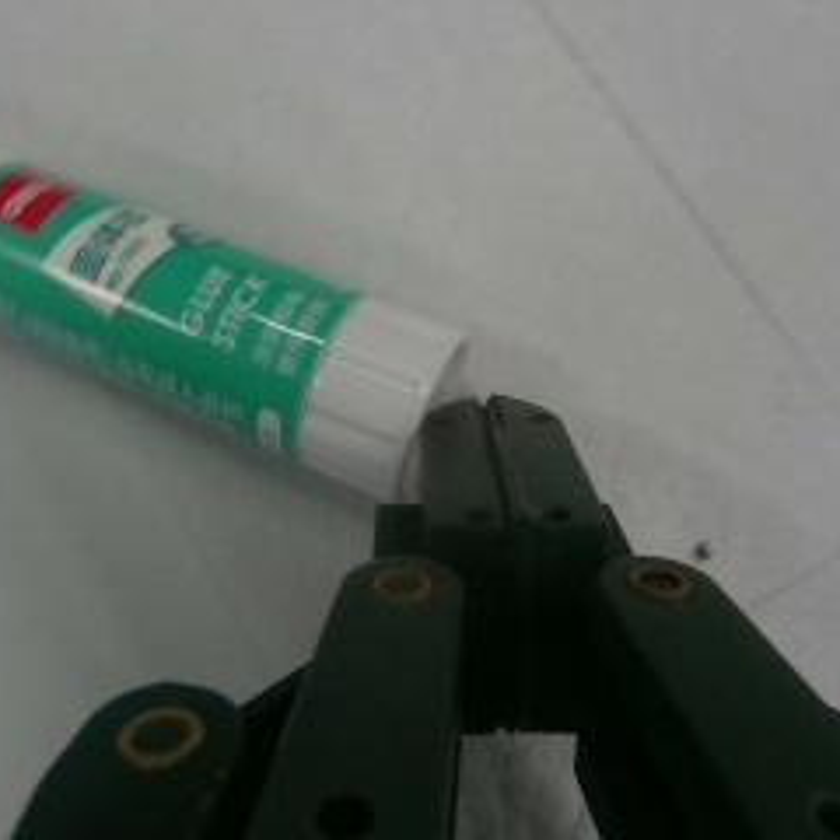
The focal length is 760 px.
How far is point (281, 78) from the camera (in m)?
0.127
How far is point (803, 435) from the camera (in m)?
0.110
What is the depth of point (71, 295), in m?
0.108
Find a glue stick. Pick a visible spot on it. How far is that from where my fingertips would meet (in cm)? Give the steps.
Where the fingertips would meet: pixel (475, 463), depth ≈ 11.2 cm
Glue stick: pixel (316, 369), depth ≈ 10.2 cm
Forward = object depth − fingertip depth = 10.2 − 11.2 = -1.0 cm
Right of the fingertips ≈ -2.2 cm
Down from the fingertips ≈ -1.3 cm
Total distance = √(forward² + right² + down²) = √((-1.0)² + (-2.2)² + (-1.3)²) = 2.7 cm
